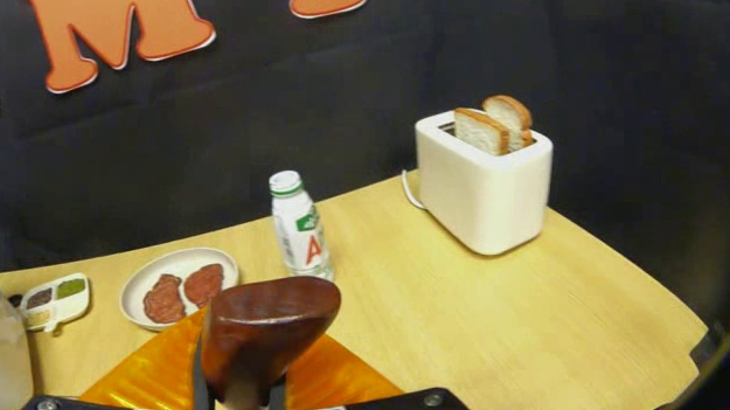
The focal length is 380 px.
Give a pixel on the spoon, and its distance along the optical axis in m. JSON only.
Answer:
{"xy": [263, 329], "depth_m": 0.077}

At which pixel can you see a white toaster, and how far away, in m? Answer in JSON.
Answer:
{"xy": [482, 178], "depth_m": 0.459}

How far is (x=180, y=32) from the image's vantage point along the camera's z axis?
543mm

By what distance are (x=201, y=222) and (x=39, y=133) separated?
430 mm

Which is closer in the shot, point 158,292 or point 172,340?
point 172,340

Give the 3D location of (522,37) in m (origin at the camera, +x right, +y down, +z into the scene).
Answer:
(0.420, -0.414, 0.775)

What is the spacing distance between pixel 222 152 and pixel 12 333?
1.797 feet

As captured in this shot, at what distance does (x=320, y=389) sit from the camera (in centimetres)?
9.9

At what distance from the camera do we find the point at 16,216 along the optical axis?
62.2 cm

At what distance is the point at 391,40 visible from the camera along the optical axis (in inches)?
26.90

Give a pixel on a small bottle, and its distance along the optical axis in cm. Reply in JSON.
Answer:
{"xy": [298, 226], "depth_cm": 46.5}

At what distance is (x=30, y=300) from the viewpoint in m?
0.488

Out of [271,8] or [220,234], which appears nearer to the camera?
[271,8]

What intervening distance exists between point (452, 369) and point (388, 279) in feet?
0.634

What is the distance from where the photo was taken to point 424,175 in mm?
621

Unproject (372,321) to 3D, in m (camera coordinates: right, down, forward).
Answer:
(0.018, 0.168, 0.463)

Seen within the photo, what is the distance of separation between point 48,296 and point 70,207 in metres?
0.267

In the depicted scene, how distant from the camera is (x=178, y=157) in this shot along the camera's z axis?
2.208ft

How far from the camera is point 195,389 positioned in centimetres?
8.8

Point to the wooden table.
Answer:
(535, 324)

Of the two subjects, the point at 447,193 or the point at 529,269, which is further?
the point at 447,193
